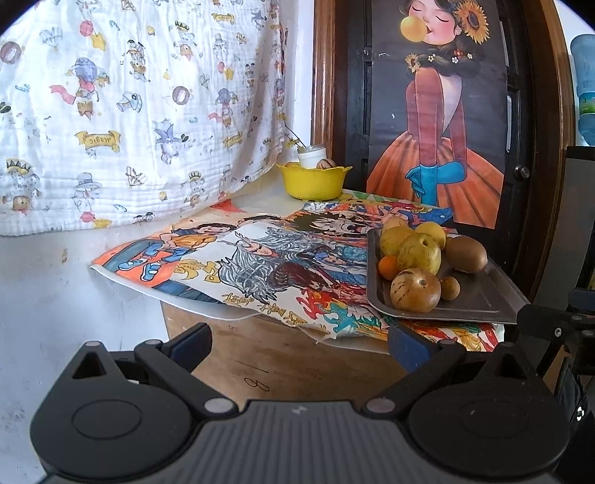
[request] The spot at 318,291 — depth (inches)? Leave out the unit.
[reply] 11.1
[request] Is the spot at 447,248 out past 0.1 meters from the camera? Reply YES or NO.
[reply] YES
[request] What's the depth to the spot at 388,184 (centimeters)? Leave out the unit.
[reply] 105.1
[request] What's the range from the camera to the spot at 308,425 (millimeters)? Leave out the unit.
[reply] 52
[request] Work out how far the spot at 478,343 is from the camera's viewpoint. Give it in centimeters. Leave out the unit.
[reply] 19.7
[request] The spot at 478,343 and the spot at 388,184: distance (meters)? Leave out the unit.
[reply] 0.953
